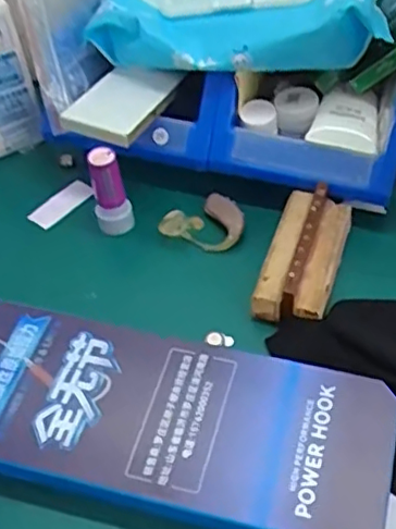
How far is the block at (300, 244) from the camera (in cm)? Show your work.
Edges: (321, 182), (274, 322)
True size: about 8.9 cm
Apparent size = sqrt((321 - 274)^2 + (322 - 182)^2) = 148 px
Focal length: about 660 px
Depth = focal length * true size / apparent size = 660 * 8.9 / 148 = 39.7 cm
